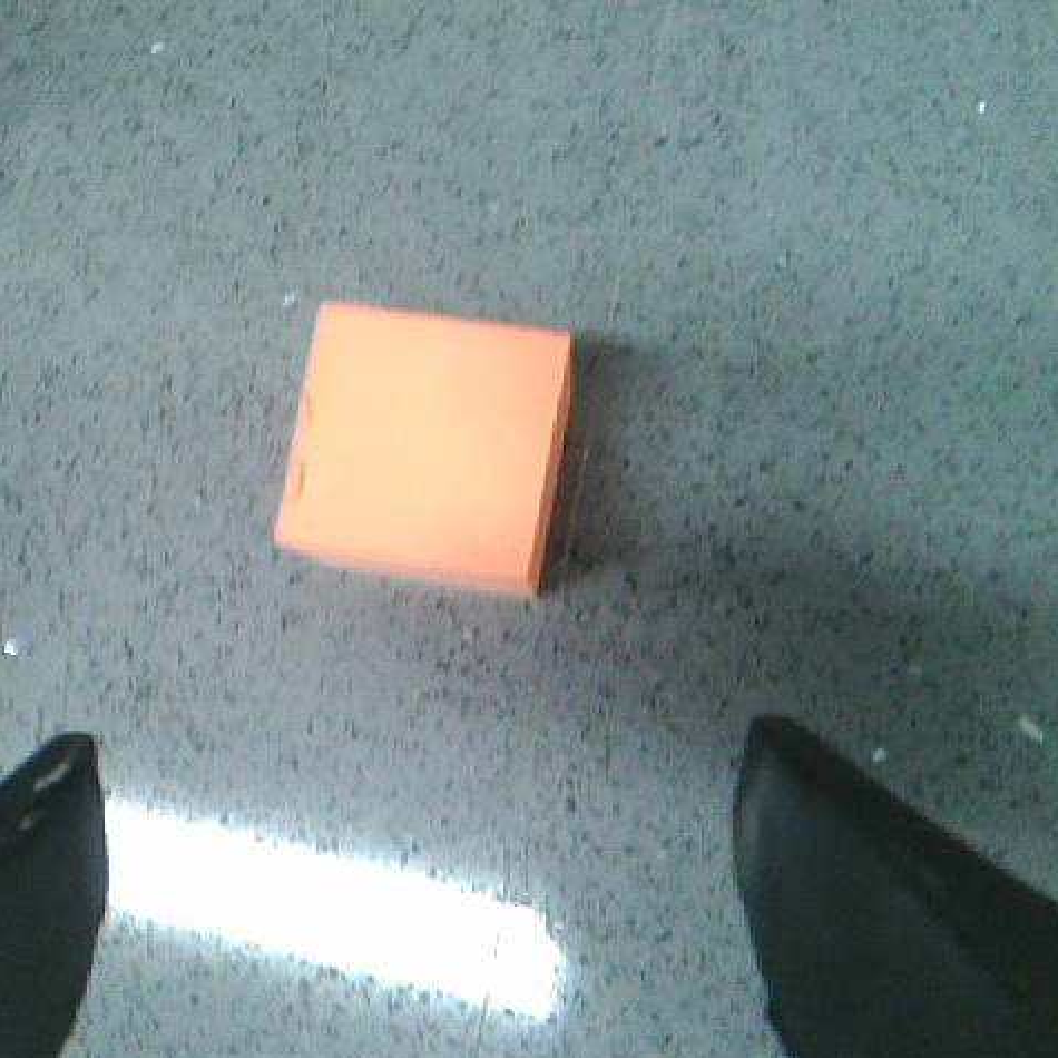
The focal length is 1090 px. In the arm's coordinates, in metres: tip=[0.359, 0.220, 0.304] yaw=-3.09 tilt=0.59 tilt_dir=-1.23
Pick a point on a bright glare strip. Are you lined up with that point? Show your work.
Bright glare strip: at (337, 903)
Where the gripper would land: (570, 761)
Gap right in the picture ~ -0.064 m
Gap up in the picture ~ -0.037 m
Picture right, in the arm's axes = (cos(yaw), sin(yaw)) = (cos(-3.09), sin(-3.09)) = (-0.999, -0.052)
Picture up, in the arm's axes = (-sin(yaw), cos(yaw)) = (0.052, -0.999)
Move = gap right * picture right + gap up * picture up = -0.064 * (-0.999, -0.052) + (-0.037) * (0.052, -0.999) = (0.062, 0.040) m
Goal = tip + move = (0.359, 0.220) + (0.062, 0.040) = (0.421, 0.260) m
Distance to move = sqrt(0.062**2 + 0.040**2) = 0.074 m
Lined up (within 0.02 m)? 0.074 >= 0.02, so no
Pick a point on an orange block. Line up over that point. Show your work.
Orange block: at (426, 448)
Where the gripper would land: (570, 761)
Gap right in the picture ~ -0.025 m
Gap up in the picture ~ 0.072 m
Picture right, in the arm's axes = (cos(yaw), sin(yaw)) = (cos(-3.09), sin(-3.09)) = (-0.999, -0.052)
Picture up, in the arm's axes = (-sin(yaw), cos(yaw)) = (0.052, -0.999)
Move = gap right * picture right + gap up * picture up = -0.025 * (-0.999, -0.052) + 0.072 * (0.052, -0.999) = (0.029, -0.071) m
Goal = tip + move = (0.359, 0.220) + (0.029, -0.071) = (0.388, 0.149) m
Distance to move = sqrt(0.029**2 + (-0.071)**2) = 0.077 m
Lined up before the move (within 0.02 m)? 0.077 >= 0.02, so no
